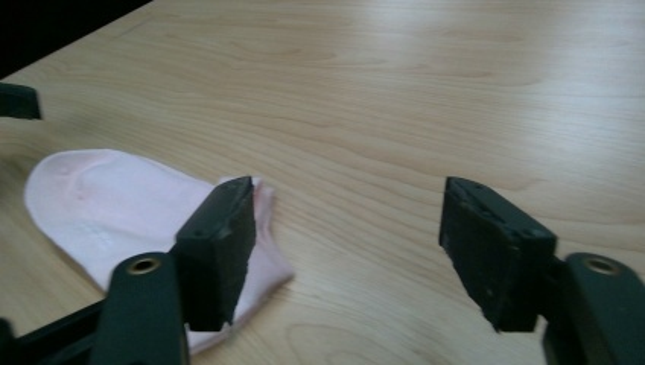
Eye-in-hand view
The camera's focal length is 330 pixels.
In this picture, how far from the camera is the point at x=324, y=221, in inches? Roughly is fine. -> About 7 in
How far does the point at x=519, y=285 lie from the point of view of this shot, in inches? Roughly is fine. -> About 3 in
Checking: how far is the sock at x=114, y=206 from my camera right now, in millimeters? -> About 208 mm
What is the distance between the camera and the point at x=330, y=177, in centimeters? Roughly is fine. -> About 20 cm
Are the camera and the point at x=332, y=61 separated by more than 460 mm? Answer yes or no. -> No
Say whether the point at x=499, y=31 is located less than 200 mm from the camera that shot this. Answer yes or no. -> No
